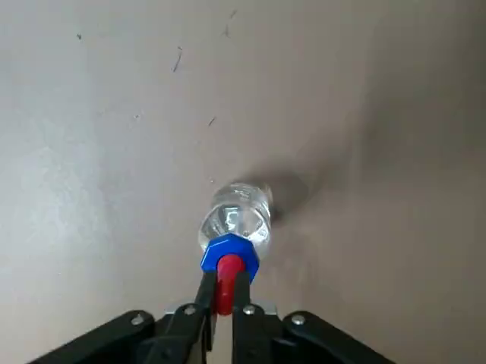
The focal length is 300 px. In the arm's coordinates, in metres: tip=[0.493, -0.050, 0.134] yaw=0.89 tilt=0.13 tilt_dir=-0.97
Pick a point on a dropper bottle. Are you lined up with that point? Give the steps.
Dropper bottle: pixel (235, 221)
Where the gripper would land: (229, 273)
Gap right in the image ≈ 0.000 m
Gap up in the image ≈ 0.014 m
Image right, in the arm's axes = (cos(yaw), sin(yaw)) = (cos(0.89), sin(0.89)) = (0.629, 0.777)
Image up, in the arm's axes = (-sin(yaw), cos(yaw)) = (-0.777, 0.629)
Move = gap right · image right + gap up · image up = 0.000 · (0.629, 0.777) + 0.014 · (-0.777, 0.629) = (-0.011, 0.009) m
Target = tip + move = (0.493, -0.050) + (-0.011, 0.009) = (0.482, -0.041) m
Distance to move = √((-0.011)² + 0.009²) = 0.014 m
Lined up (within 0.02 m)? 0.014 < 0.02, so yes
